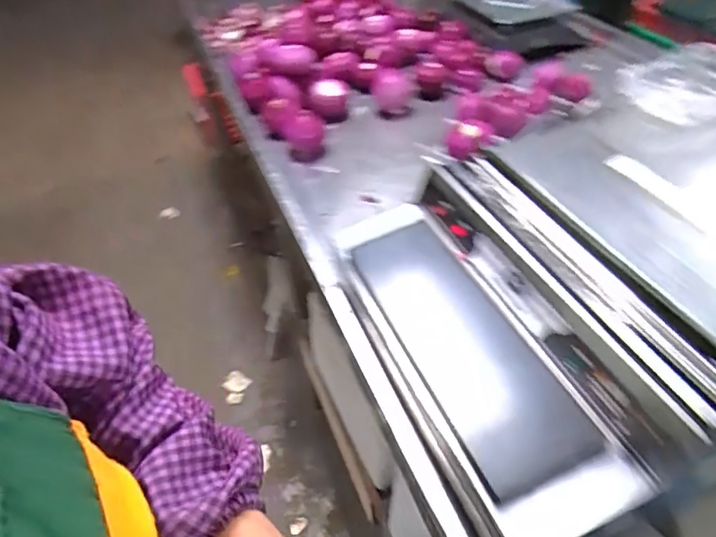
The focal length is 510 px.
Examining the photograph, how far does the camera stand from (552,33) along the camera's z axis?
1.335m

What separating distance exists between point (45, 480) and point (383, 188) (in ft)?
2.922

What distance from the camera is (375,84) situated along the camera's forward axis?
1.242 metres

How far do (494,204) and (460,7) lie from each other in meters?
0.889

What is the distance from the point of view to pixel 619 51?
1.206 meters

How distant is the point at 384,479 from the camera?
3.007ft

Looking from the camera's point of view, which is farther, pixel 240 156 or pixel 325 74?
pixel 240 156

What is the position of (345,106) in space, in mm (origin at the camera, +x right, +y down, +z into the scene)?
(-29, -379, 1193)

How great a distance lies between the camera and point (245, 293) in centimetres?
207.1

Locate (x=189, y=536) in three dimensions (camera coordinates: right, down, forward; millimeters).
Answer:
(-93, 148, 282)

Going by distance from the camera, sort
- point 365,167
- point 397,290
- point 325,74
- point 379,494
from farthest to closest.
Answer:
1. point 325,74
2. point 365,167
3. point 379,494
4. point 397,290

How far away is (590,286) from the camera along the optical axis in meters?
0.583

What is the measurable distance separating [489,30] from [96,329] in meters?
1.385

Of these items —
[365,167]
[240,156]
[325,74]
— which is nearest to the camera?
[365,167]

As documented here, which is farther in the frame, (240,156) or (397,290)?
(240,156)

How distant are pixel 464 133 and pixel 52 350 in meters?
0.843

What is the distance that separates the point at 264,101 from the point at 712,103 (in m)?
0.962

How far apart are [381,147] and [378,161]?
0.050 meters

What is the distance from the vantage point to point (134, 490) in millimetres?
268

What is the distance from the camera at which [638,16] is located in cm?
167.9

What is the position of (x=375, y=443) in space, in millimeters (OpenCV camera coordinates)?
(32, 316, 923)

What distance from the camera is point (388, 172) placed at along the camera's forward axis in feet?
3.565

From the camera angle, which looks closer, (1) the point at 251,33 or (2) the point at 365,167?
(2) the point at 365,167
